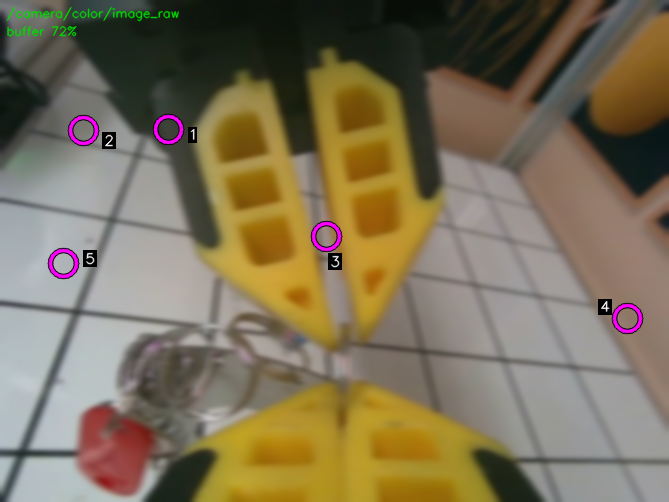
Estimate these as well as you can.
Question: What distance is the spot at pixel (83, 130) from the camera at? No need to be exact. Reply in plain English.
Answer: It's about 433 millimeters away.

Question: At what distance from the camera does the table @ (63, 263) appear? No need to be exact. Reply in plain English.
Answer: I'd estimate 329 millimeters.

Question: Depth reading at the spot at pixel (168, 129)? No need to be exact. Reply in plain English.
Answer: Somewhere near 92 millimeters.

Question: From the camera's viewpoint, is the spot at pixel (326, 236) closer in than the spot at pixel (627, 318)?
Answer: Yes.

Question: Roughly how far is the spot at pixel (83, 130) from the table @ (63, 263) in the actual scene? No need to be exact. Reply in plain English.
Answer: Close to 179 millimeters.

